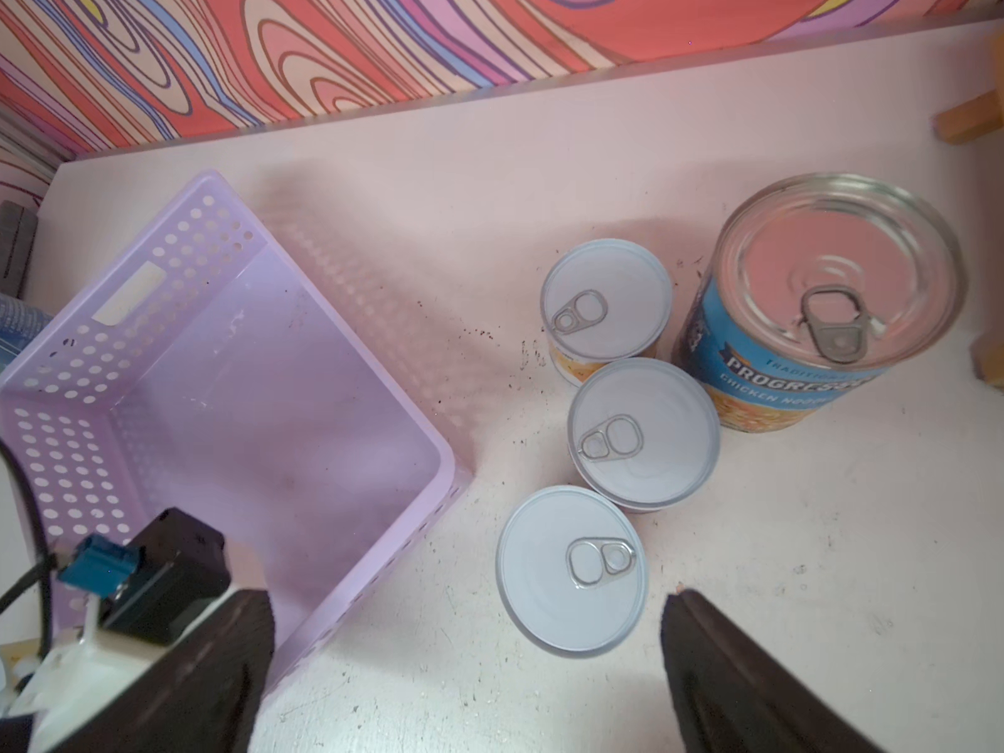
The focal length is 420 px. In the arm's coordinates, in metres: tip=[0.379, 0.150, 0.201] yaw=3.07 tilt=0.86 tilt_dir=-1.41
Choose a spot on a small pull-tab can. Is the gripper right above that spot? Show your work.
Small pull-tab can: pixel (579, 570)
Spot straight below the gripper: (542, 579)
Gap right in the picture ≈ 0.020 m
Gap up in the picture ≈ 0.004 m
Picture right, in the arm's axes = (cos(yaw), sin(yaw)) = (cos(3.07), sin(3.07)) = (-0.997, 0.072)
Picture up, in the arm's axes = (-sin(yaw), cos(yaw)) = (-0.072, -0.997)
Move = gap right · picture right + gap up · picture up = 0.020 · (-0.997, 0.072) + 0.004 · (-0.072, -0.997) = (-0.020, -0.003) m
Target = tip + move = (0.379, 0.150) + (-0.020, -0.003) = (0.359, 0.147) m
Length of the move = √((-0.020)² + (-0.003)²) = 0.02022 m
Lined up (within 0.02 m)? 0.02022 ≥ 0.02, so no
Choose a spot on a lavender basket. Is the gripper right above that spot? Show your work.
Lavender basket: pixel (257, 391)
Spot straight below the gripper: (542, 579)
Gap right in the picture ≈ -0.252 m
Gap up in the picture ≈ 0.133 m
Picture right, in the arm's axes = (cos(yaw), sin(yaw)) = (cos(3.07), sin(3.07)) = (-0.997, 0.072)
Picture up, in the arm's axes = (-sin(yaw), cos(yaw)) = (-0.072, -0.997)
Move = gap right · picture right + gap up · picture up = -0.252 · (-0.997, 0.072) + 0.133 · (-0.072, -0.997) = (0.242, -0.151) m
Target = tip + move = (0.379, 0.150) + (0.242, -0.151) = (0.621, -0.001) m
Length of the move = √(0.242² + (-0.151)²) = 0.285 m
Lined up (within 0.02 m)? 0.285 ≥ 0.02, so no
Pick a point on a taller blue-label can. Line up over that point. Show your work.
Taller blue-label can: pixel (818, 306)
Spot straight below the gripper: (542, 579)
Gap right in the picture ≈ 0.127 m
Gap up in the picture ≈ 0.104 m
Picture right, in the arm's axes = (cos(yaw), sin(yaw)) = (cos(3.07), sin(3.07)) = (-0.997, 0.072)
Picture up, in the arm's axes = (-sin(yaw), cos(yaw)) = (-0.072, -0.997)
Move = gap right · picture right + gap up · picture up = 0.127 · (-0.997, 0.072) + 0.104 · (-0.072, -0.997) = (-0.134, -0.095) m
Target = tip + move = (0.379, 0.150) + (-0.134, -0.095) = (0.245, 0.055) m
Length of the move = √((-0.134)² + (-0.095)²) = 0.164 m
Lined up before the move (within 0.02 m)? 0.164 ≥ 0.02, so no
